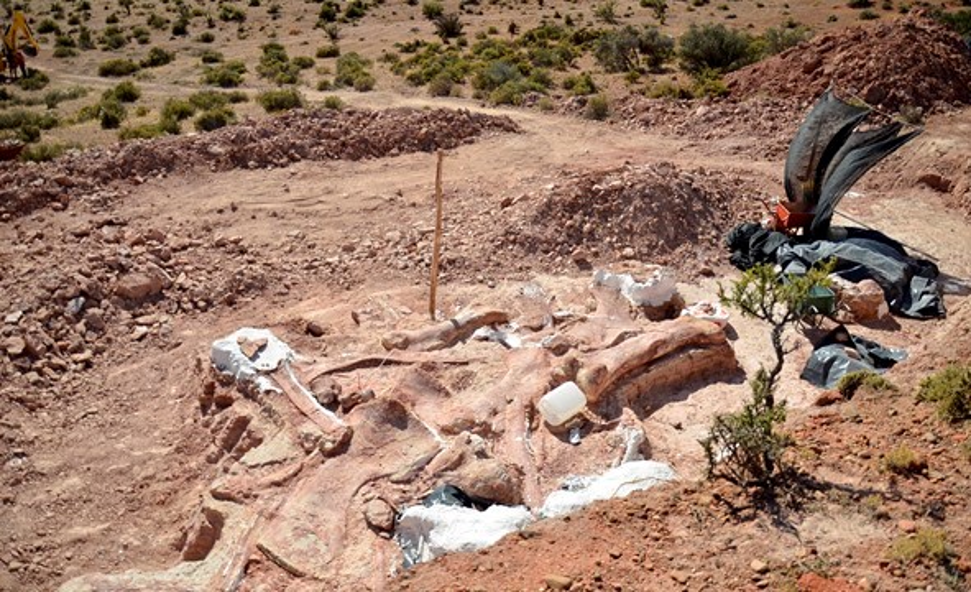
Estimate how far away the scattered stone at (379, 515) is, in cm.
648.4
